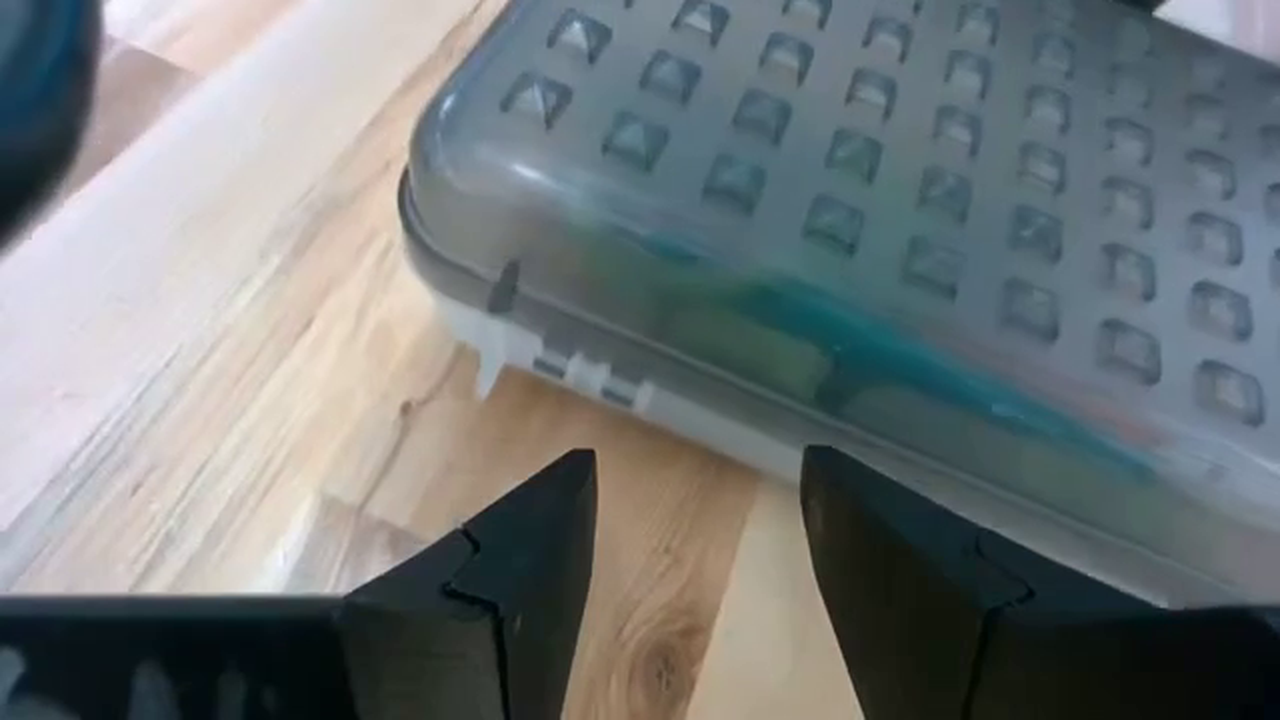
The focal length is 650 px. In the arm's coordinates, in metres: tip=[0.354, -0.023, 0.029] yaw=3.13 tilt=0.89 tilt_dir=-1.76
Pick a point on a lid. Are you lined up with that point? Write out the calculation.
Lid: at (909, 207)
Going straight down, the gripper lands at: (656, 538)
Error right in the picture ≈ 0.027 m
Error up in the picture ≈ 0.036 m
Picture right, in the arm's axes = (cos(yaw), sin(yaw)) = (cos(3.13), sin(3.13)) = (-1.000, 0.012)
Picture up, in the arm's axes = (-sin(yaw), cos(yaw)) = (-0.012, -1.000)
Move = error right × picture right + error up × picture up = 0.027 × (-1.000, 0.012) + 0.036 × (-0.012, -1.000) = (-0.027, -0.036) m
New position = tip + move = (0.354, -0.023) + (-0.027, -0.036) = (0.327, -0.059) m
Distance to move = √((-0.027)² + (-0.036)²) = 0.045 m
Lined up (within 0.02 m)? 0.045 ≥ 0.02, so no
